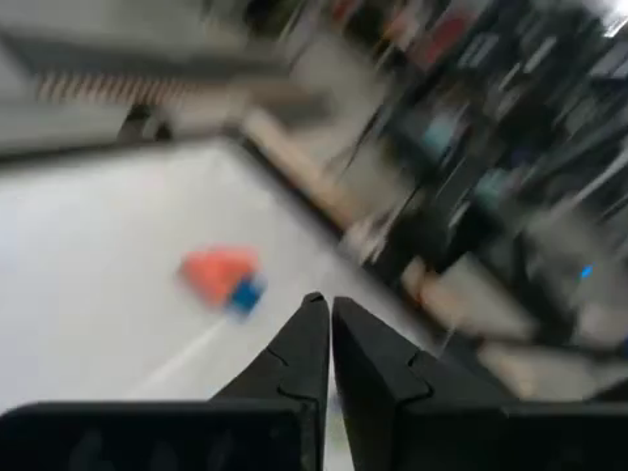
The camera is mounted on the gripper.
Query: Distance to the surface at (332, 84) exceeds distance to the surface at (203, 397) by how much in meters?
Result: ~4.01 meters.
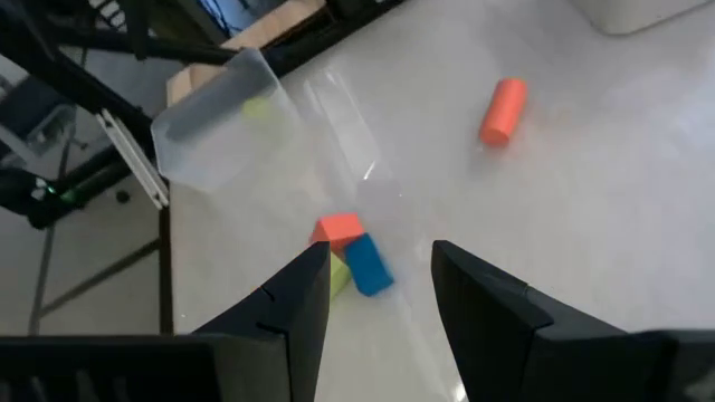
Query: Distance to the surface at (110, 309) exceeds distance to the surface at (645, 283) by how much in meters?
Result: ~1.45 meters.
